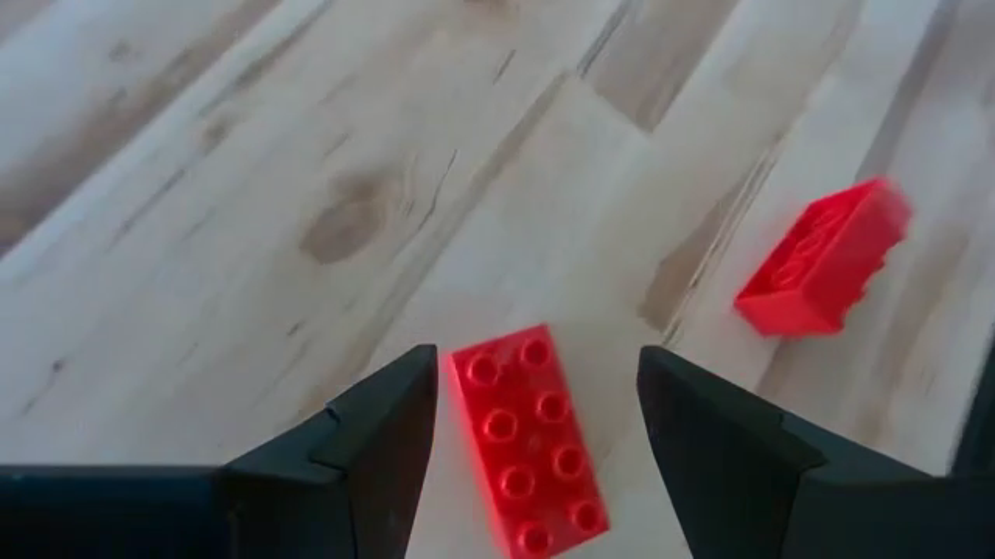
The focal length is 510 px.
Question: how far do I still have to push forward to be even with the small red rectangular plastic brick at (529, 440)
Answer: Approx. 23 mm.

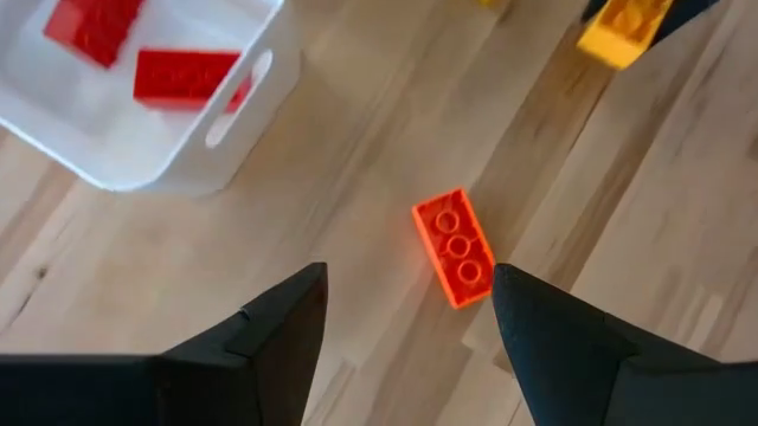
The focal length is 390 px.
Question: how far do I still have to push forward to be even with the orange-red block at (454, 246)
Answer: Approx. 110 mm.

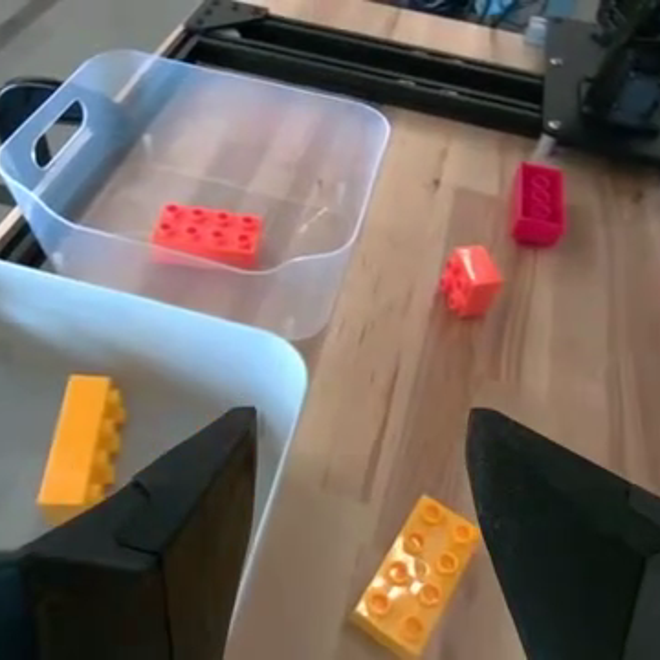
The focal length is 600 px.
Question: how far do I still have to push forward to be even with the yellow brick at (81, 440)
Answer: Approx. 137 mm.

